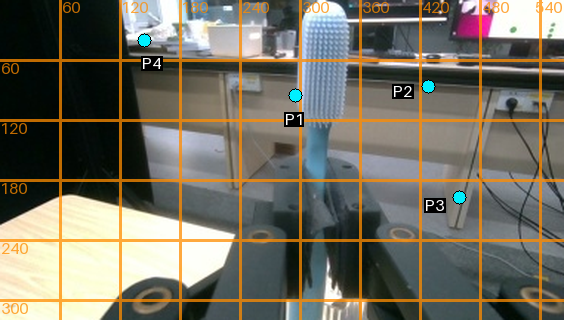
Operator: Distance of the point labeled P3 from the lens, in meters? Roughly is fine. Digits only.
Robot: 1.4
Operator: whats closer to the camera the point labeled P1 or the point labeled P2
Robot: point labeled P2
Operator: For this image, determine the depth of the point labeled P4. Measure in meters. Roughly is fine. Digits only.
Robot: 1.6
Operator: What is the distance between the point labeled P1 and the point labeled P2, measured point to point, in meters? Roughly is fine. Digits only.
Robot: 0.5
